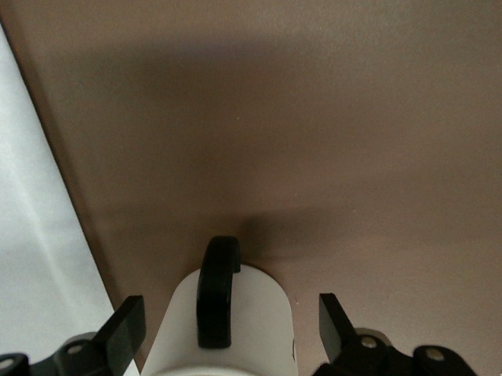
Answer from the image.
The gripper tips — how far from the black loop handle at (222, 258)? Around 1.0 in, I'd say.
